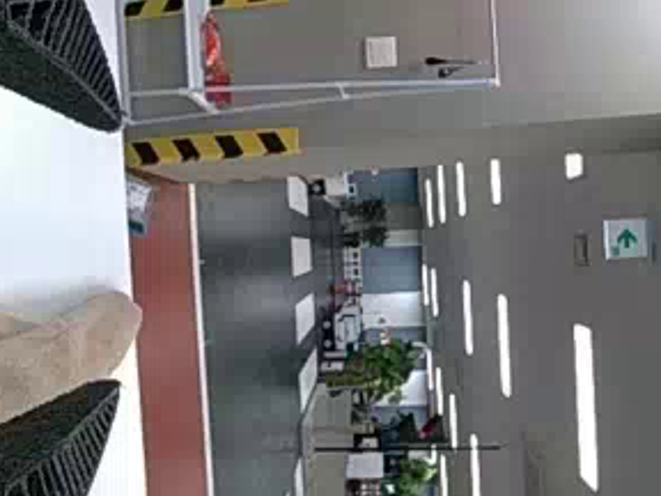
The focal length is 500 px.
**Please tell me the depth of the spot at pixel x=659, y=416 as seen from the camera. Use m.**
2.9 m

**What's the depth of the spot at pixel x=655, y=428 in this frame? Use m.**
3.0 m

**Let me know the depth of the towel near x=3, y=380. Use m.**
0.3 m

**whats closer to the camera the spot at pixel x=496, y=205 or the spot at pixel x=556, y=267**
the spot at pixel x=556, y=267

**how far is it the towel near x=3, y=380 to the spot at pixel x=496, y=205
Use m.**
6.6 m

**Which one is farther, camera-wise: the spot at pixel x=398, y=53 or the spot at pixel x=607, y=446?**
the spot at pixel x=607, y=446

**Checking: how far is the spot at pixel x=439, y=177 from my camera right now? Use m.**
10.0 m

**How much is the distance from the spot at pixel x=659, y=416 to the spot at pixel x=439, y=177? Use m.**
7.4 m

